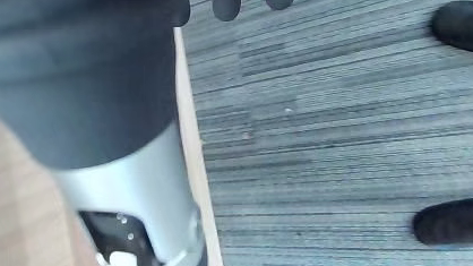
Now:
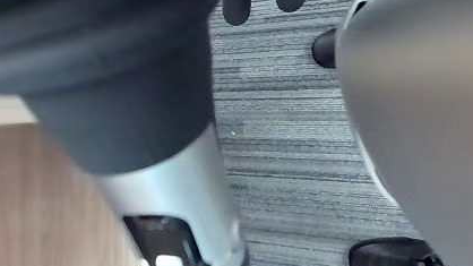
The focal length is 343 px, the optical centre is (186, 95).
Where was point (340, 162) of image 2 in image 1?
[407, 120]
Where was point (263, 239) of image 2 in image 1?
[336, 210]
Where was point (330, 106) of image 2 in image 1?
[389, 64]
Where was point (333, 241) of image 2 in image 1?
[412, 201]
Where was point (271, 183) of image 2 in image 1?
[335, 153]
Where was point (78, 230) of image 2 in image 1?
hidden
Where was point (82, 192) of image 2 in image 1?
hidden
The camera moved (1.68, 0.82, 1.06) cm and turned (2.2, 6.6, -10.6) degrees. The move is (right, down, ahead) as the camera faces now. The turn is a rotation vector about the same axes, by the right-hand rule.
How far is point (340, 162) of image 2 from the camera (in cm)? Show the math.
Match in image 1: (407, 120)
Lens distortion: small
Without the rotation = (407, 120) rotated by (-2.2, -6.6, 10.6) degrees = (347, 166)
Shift in x = 347 - 340 = 7 px, too small to triangulate
Estimated depth ~ 56.7 cm
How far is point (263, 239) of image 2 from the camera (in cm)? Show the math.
Match in image 1: (336, 210)
Lens distortion: small
Without the rotation = (336, 210) rotated by (-2.2, -6.6, 10.6) degrees = (269, 242)
Shift in x = 269 - 263 = 6 px, too small to triangulate
Estimated depth ~ 60.8 cm
